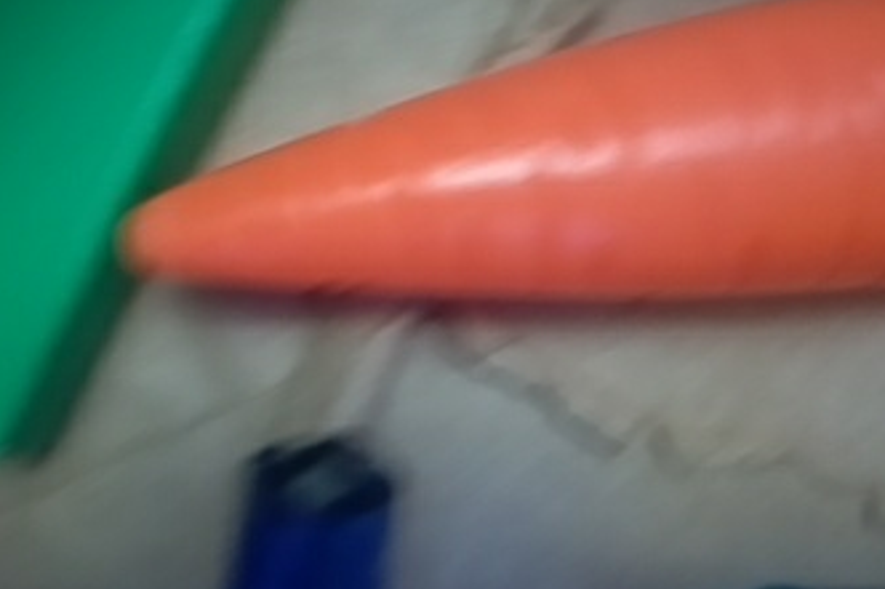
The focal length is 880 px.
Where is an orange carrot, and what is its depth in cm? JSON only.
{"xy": [707, 131], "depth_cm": 6.5}
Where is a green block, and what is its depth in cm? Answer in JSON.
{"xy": [27, 81], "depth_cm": 7.5}
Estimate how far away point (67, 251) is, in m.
0.08
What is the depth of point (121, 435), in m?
0.09
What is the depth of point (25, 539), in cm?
9.1
